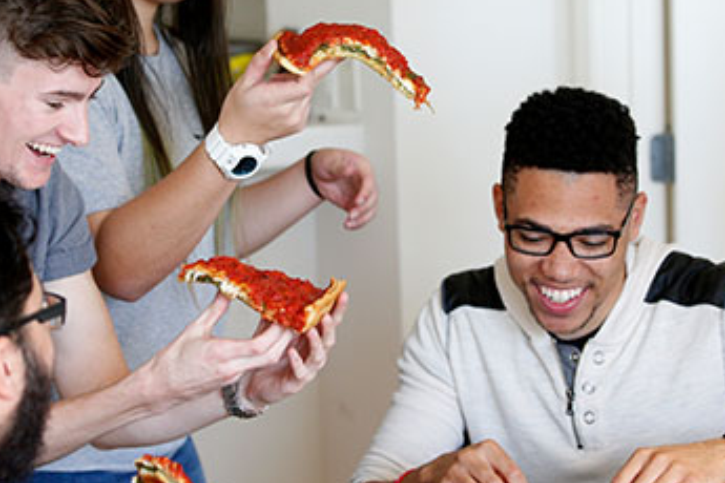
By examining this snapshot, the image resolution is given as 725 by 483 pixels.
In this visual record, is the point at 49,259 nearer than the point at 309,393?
Yes

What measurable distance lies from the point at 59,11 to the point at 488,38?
1.60 meters

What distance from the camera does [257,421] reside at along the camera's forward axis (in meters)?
3.50

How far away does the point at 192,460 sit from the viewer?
246cm

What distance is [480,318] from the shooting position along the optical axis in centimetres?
238

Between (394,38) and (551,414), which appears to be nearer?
(551,414)

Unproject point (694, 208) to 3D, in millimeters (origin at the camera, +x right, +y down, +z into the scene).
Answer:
(707, -70, 3272)

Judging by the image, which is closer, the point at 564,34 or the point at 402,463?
the point at 402,463

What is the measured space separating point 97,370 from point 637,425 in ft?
2.64

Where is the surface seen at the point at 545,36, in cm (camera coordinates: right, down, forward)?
(39, -44, 329)

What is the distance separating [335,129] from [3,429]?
6.33 feet

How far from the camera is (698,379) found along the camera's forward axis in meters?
2.29

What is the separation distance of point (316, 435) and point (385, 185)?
68cm

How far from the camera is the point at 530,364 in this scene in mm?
2333

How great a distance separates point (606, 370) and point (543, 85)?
1.13 meters

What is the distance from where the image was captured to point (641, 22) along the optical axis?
10.6ft

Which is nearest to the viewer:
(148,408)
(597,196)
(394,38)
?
(148,408)

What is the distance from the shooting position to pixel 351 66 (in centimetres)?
335

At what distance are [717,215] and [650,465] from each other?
147 cm

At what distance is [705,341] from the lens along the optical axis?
90.1 inches

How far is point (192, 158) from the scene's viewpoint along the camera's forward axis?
2045 millimetres

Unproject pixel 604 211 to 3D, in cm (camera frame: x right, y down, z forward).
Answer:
(35, -4, 220)

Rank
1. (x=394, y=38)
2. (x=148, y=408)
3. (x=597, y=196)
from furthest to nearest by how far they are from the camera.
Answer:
(x=394, y=38), (x=597, y=196), (x=148, y=408)
